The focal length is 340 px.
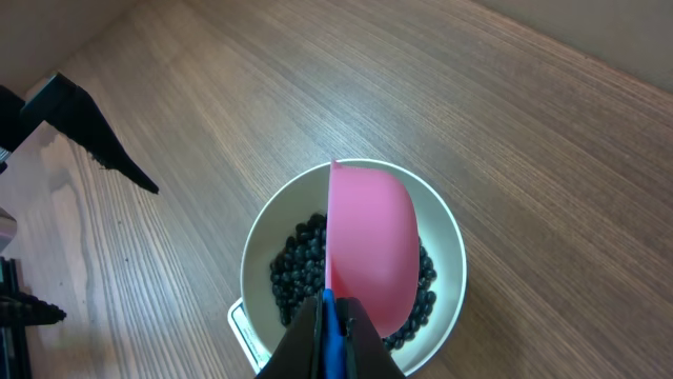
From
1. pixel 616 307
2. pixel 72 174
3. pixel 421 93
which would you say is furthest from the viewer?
pixel 72 174

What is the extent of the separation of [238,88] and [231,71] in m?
0.04

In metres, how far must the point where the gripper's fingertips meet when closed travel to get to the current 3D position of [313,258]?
0.21

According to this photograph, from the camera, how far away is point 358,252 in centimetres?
12.0

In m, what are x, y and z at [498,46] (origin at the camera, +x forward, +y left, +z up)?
(0.404, -0.198, 0.169)

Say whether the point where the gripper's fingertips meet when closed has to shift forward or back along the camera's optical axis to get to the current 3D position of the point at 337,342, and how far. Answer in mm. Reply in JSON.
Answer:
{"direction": "back", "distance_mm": 20}

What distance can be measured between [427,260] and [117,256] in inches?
15.89

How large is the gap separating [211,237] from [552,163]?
0.38 metres

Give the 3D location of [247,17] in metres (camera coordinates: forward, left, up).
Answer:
(0.579, 0.145, 0.292)

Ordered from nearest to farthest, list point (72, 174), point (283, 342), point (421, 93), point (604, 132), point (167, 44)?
point (283, 342), point (604, 132), point (421, 93), point (72, 174), point (167, 44)

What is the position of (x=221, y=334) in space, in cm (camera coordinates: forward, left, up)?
(36.2, 11.9, -15.5)

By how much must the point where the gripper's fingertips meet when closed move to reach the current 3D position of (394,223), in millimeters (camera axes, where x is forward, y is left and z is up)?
(31, -23, 22)

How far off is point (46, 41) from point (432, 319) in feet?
2.84

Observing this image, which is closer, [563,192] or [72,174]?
[563,192]

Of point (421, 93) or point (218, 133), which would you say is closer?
point (421, 93)

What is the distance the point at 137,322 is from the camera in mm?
401

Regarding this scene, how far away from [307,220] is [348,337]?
0.835 feet

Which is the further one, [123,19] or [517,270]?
[123,19]

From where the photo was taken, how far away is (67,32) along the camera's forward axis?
0.68m

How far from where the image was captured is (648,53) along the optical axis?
1.060 feet

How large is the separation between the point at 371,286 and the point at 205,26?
632 millimetres

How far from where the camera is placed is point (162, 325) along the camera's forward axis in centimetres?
38.8

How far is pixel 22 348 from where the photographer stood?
0.43 m

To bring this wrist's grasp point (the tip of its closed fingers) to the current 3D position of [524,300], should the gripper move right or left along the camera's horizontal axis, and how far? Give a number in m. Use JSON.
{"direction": "right", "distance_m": 0.165}

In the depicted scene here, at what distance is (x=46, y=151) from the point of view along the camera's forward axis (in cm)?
59.8

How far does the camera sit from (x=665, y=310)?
26.2 cm

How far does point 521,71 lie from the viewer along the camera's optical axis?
0.38m
